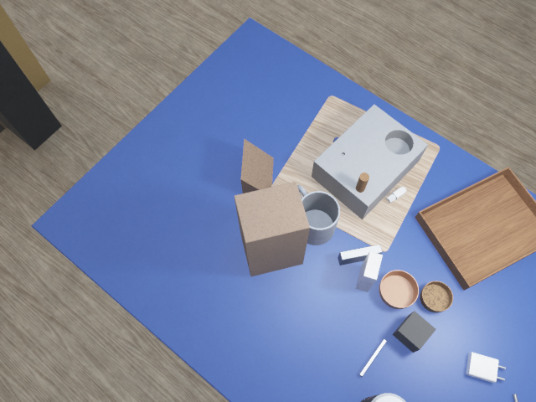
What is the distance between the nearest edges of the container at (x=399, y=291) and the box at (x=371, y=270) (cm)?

1.5 cm.

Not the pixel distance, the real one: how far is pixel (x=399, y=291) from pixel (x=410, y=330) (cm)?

8.4 cm.

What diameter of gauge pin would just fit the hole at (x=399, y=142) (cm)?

5.4 cm.

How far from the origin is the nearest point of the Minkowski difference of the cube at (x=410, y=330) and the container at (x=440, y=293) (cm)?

3.0 cm.

